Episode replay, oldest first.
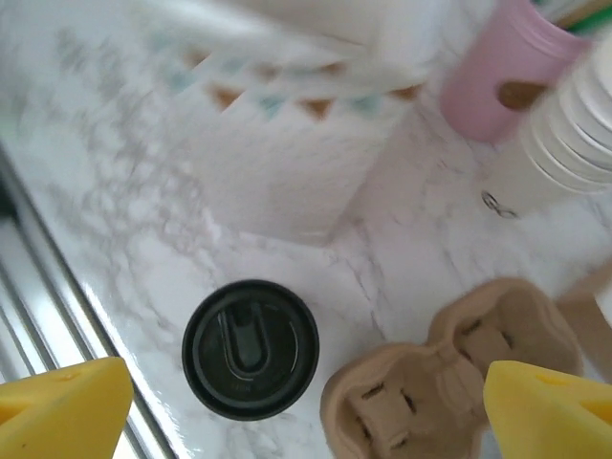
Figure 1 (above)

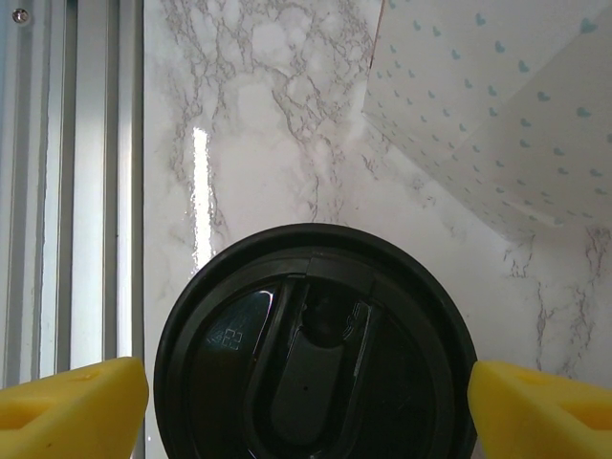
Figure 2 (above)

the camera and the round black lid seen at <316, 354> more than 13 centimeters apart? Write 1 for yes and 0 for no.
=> 0
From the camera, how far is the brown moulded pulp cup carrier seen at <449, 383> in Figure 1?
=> 27.8 centimeters or so.
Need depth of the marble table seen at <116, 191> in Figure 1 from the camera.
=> The camera is 38.4 centimeters from the marble table seen at <116, 191> in Figure 1.
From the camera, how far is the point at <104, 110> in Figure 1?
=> About 41.0 centimeters.
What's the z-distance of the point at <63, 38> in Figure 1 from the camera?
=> I'd say 43.3 centimeters.
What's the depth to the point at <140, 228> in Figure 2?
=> It's roughly 23.0 centimeters from the lens.
